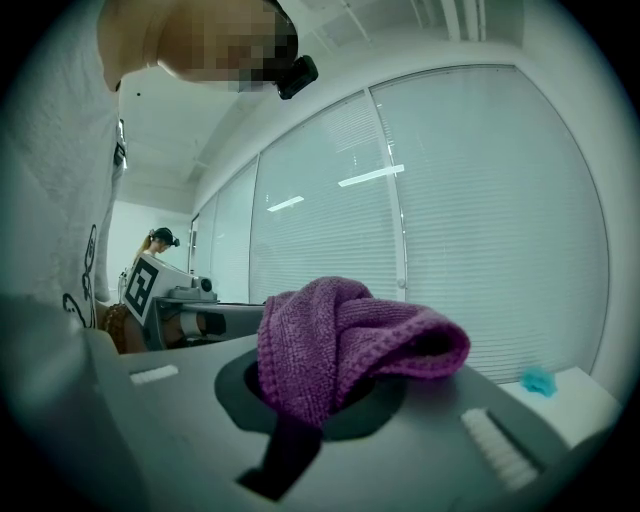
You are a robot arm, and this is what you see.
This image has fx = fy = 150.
Could you check which is nearer to the camera, the spot at [233, 150] or the spot at [281, 155]?
Answer:
the spot at [281, 155]
Distance of the spot at [351, 207] from the lens?
Answer:
0.73 metres
In this picture, how far from the camera is the spot at [213, 197]?
Answer:
2.08 metres
From the camera, how far is the spot at [210, 176]?
Answer:
2.34 metres
